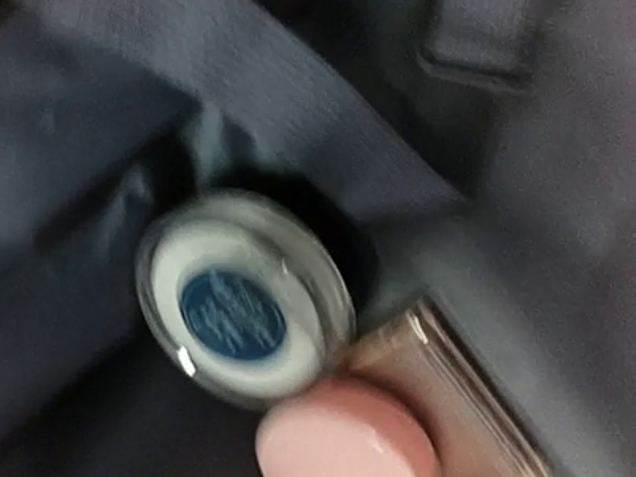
| estimated depth of the round pink case at <348, 465> | 145 mm. |
| estimated depth of the point at <470, 197> | 139 mm. |
| estimated depth of the small round jar at <241, 297> | 143 mm. |
